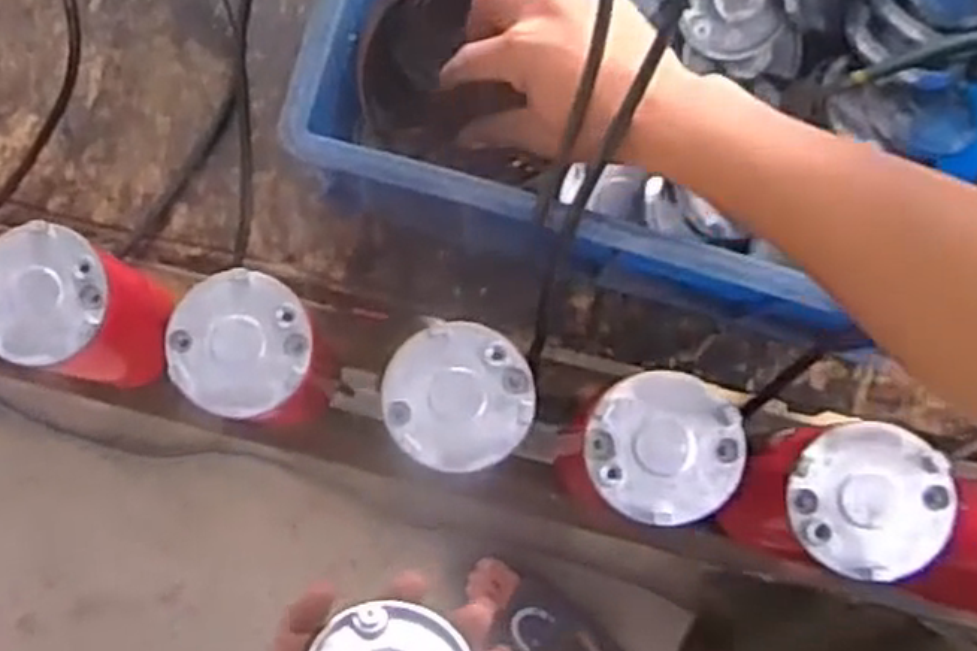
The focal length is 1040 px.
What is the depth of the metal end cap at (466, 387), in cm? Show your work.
Endpoints: (380, 396), (536, 396)
Actual span ≈ 7.8 cm
Span in the image = 536 - 380 = 156 px
Depth = focal length · actual span / span in the image = 1040 · 7.8 / 156 = 52.0 cm
